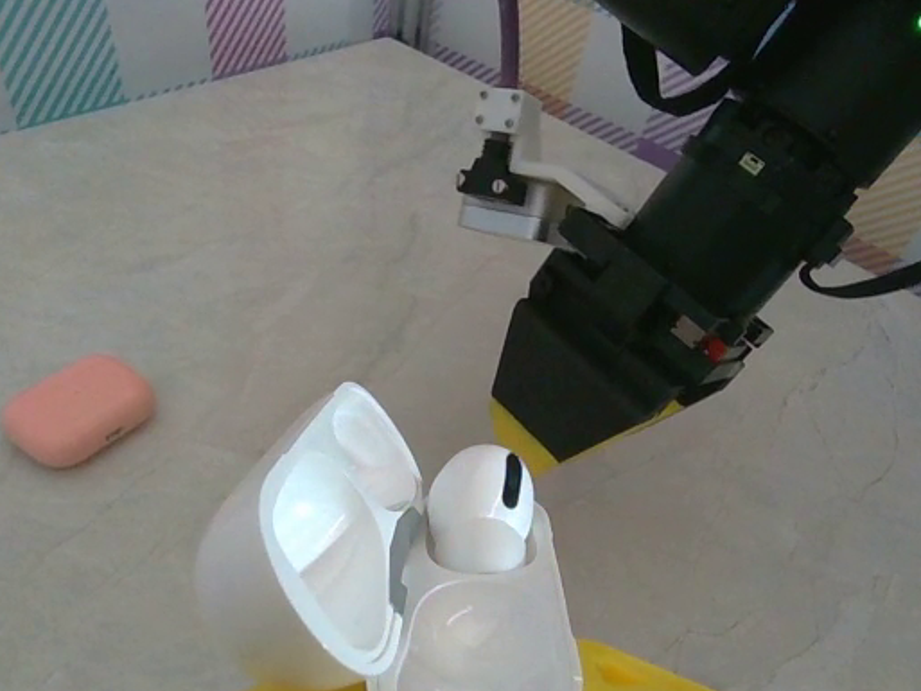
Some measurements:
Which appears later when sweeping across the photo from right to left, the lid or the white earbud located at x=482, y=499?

The lid.

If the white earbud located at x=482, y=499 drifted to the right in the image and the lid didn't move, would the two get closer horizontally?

No.

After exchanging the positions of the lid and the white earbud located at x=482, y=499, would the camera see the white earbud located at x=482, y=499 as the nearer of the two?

Yes.

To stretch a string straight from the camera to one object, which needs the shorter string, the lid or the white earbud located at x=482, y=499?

The lid.

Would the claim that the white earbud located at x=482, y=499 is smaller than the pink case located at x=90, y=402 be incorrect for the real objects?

No.

